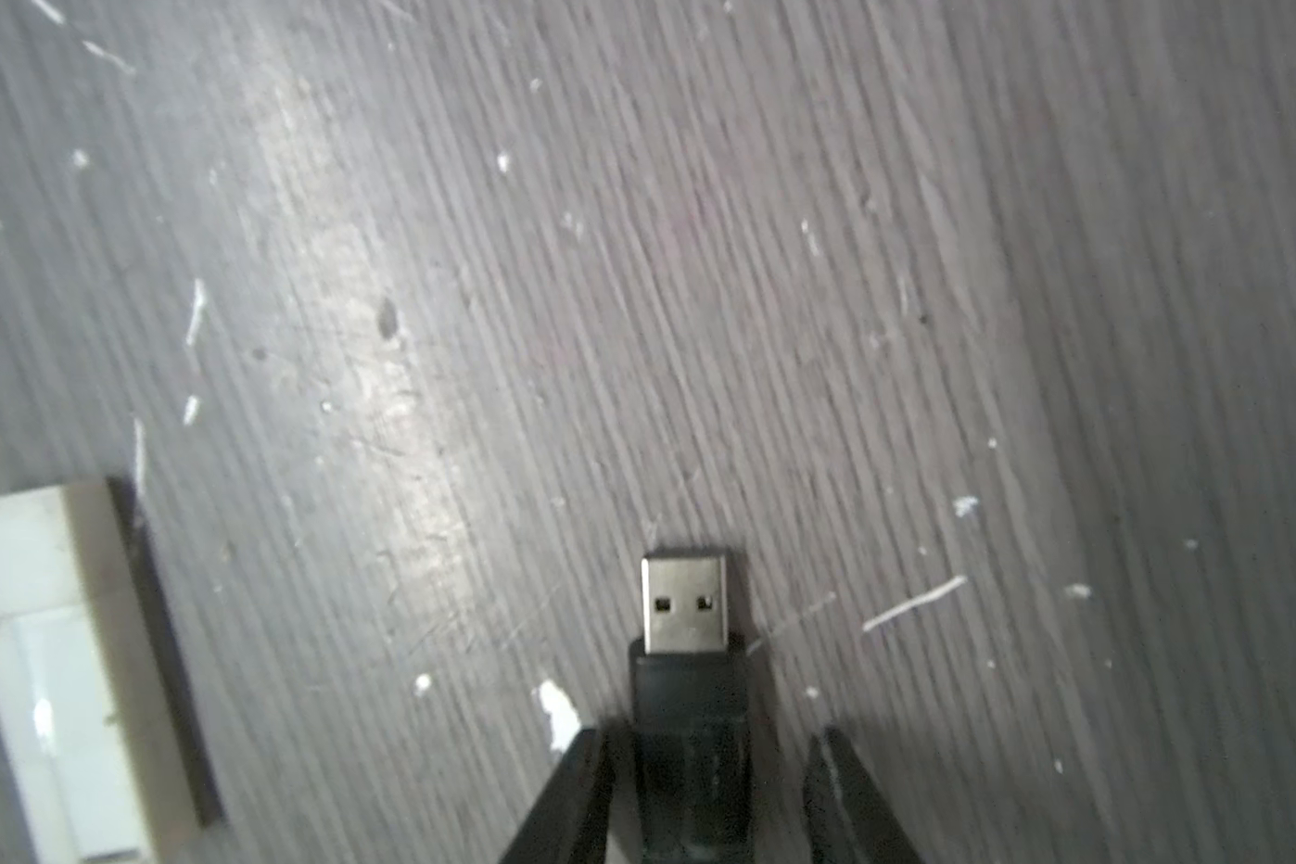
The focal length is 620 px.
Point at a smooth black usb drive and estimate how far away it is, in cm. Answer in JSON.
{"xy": [690, 662], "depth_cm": 8.4}
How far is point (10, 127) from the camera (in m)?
0.089
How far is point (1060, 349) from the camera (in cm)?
8.9
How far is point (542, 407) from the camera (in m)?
0.091
